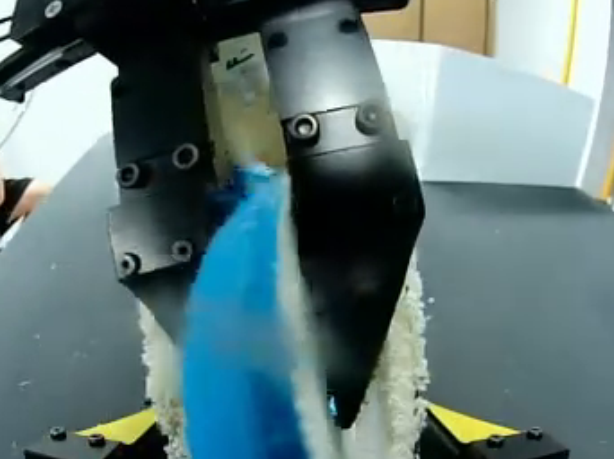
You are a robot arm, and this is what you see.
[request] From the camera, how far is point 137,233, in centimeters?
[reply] 7.5 cm
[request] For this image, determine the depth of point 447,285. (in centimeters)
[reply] 21.4 cm
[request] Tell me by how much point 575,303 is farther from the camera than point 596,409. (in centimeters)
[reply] 7.7 cm
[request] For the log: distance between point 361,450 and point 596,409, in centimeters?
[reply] 13.6 cm
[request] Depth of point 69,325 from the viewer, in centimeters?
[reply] 16.0 cm
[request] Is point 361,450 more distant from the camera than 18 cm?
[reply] no
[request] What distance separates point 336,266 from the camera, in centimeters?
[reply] 7.2 cm
